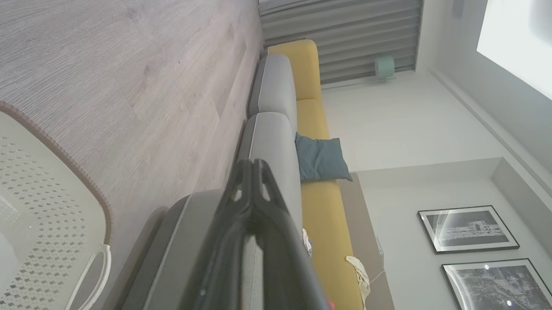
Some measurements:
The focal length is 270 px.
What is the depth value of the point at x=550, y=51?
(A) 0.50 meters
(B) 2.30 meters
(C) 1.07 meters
B
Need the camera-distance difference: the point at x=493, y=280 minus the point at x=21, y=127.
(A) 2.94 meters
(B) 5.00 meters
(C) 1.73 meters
C
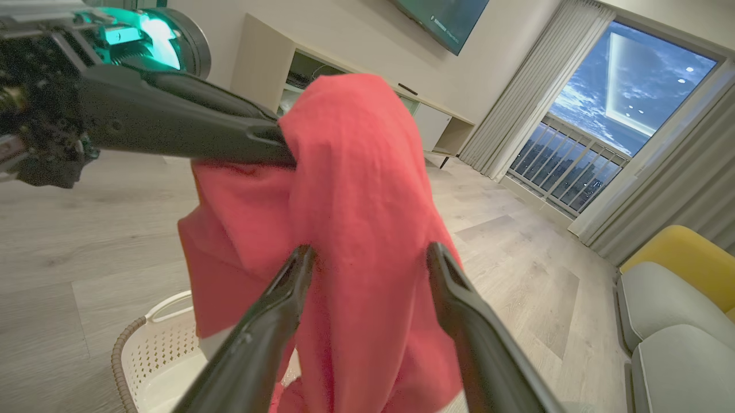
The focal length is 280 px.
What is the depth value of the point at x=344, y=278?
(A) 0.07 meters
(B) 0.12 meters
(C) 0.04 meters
B
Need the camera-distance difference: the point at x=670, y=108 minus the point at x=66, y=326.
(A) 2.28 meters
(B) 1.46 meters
A
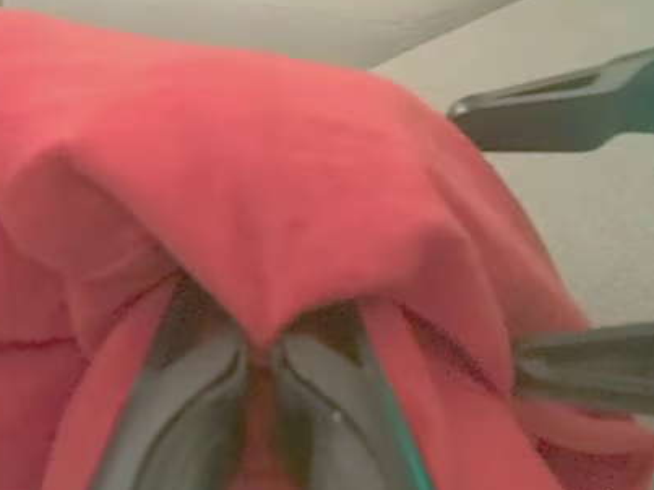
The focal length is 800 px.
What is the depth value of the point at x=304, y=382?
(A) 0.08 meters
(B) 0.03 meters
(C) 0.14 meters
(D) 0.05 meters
A
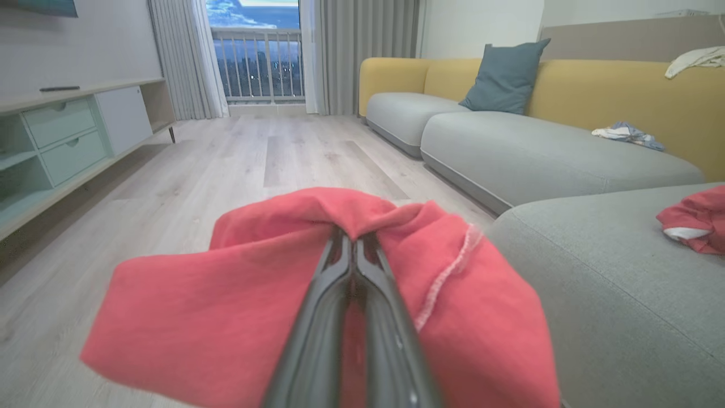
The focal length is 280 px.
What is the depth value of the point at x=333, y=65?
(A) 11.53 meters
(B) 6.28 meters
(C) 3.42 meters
C
